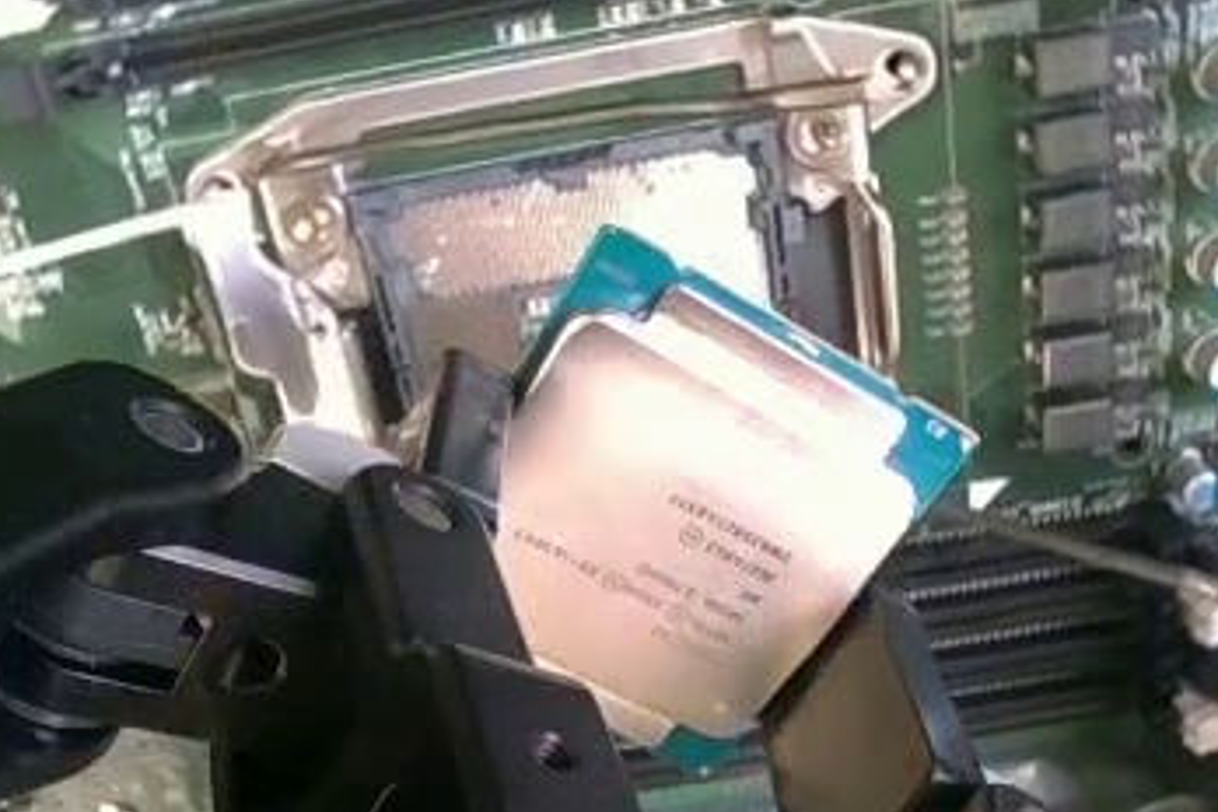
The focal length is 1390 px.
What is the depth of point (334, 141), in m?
0.19
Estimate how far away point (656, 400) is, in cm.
13.7
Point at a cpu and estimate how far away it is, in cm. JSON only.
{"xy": [712, 519], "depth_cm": 14.2}
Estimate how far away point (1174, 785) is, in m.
0.23
